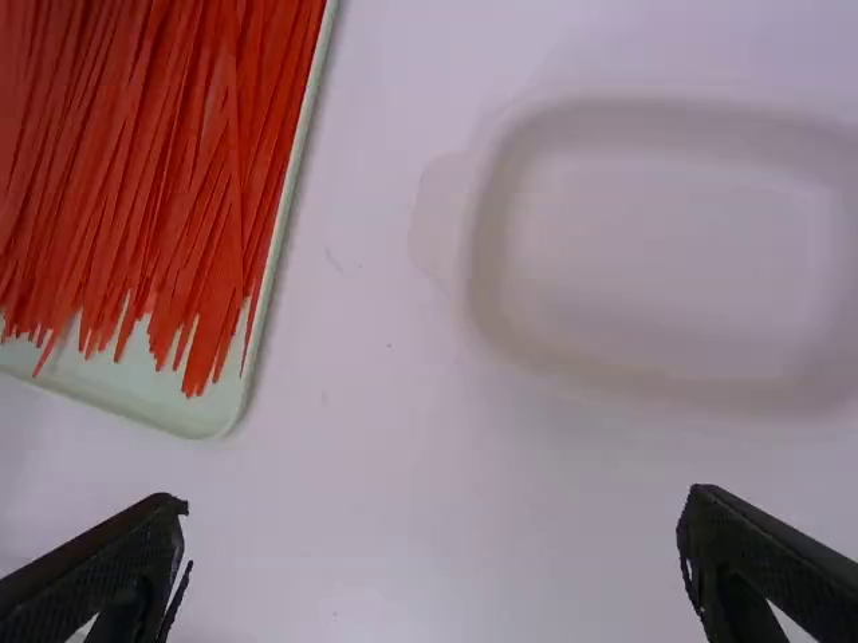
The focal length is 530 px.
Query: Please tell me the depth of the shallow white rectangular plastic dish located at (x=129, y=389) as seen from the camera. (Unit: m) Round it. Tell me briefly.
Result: 0.34 meters or so.
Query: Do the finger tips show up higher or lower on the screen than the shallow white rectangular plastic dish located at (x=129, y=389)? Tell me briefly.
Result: The finger tips are lower in the 2D image.
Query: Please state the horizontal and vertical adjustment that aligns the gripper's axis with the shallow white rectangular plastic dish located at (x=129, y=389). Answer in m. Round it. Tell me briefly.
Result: The gripper should go 0.20 meters left and 0.11 meters down.
